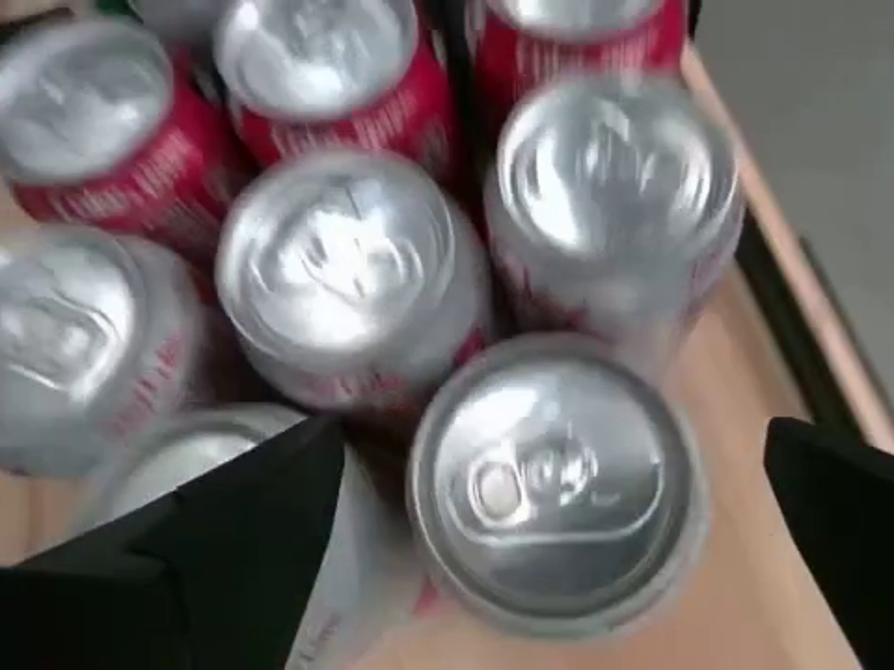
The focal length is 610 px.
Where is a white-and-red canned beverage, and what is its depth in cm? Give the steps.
Position in the image: (349, 268)
Edge pixels: (267, 376), (439, 188)
Span in pixels = sqrt((439 - 267)^2 + (376 - 188)^2) = 255 px
Real span ≈ 5.8 cm
Distance from the camera = focal length * real span / span in pixels = 610 * 5.8 / 255 = 13.9 cm
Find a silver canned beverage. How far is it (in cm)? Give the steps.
Position in the image: (557, 490)
Edge pixels: (434, 401), (676, 588)
Span in pixels = sqrt((676 - 434)^2 + (588 - 401)^2) = 306 px
Real span ≈ 6.0 cm
Distance from the camera = focal length * real span / span in pixels = 610 * 6.0 / 306 = 12.0 cm
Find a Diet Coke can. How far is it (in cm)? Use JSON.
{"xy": [64, 343], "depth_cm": 13.3}
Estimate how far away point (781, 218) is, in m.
0.414
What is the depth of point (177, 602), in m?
0.060
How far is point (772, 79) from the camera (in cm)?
146.8
